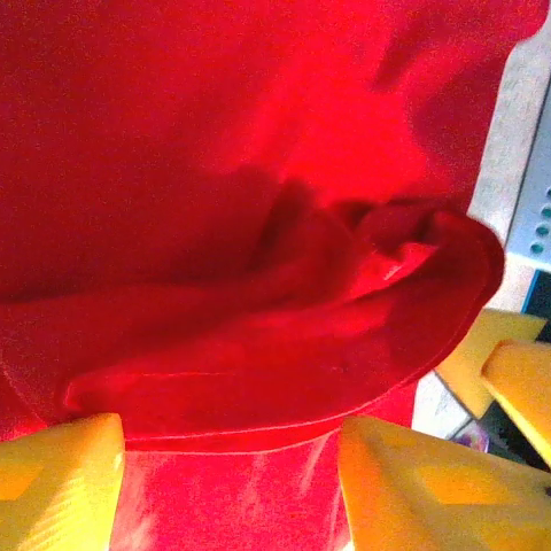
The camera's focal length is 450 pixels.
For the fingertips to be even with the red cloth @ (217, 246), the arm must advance 0.049 metres.
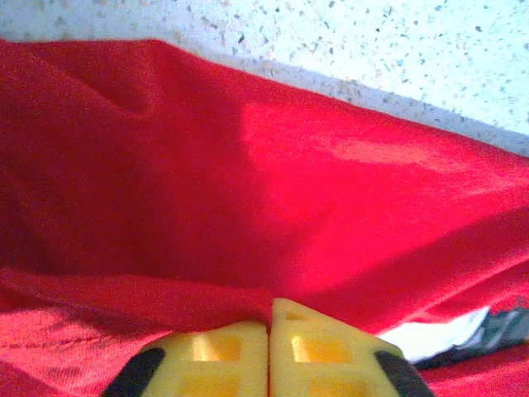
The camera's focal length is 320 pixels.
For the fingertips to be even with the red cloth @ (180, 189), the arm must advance 0.039 metres.
